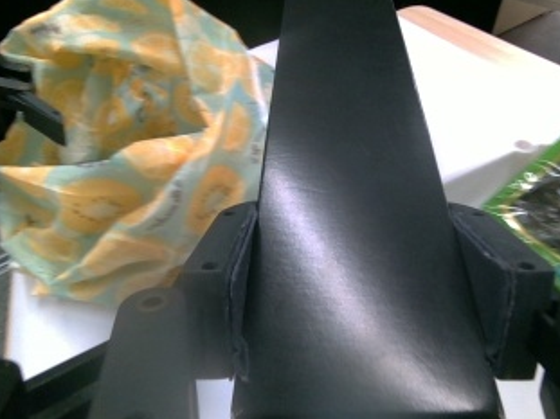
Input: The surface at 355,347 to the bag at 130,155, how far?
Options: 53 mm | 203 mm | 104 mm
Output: 203 mm
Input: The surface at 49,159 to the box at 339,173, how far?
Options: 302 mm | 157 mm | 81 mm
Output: 302 mm
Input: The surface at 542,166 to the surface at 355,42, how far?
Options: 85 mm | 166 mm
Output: 166 mm
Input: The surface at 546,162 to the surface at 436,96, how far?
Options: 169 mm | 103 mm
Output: 169 mm
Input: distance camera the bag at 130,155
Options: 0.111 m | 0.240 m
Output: 0.240 m
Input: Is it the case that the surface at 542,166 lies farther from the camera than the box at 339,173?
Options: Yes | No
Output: Yes
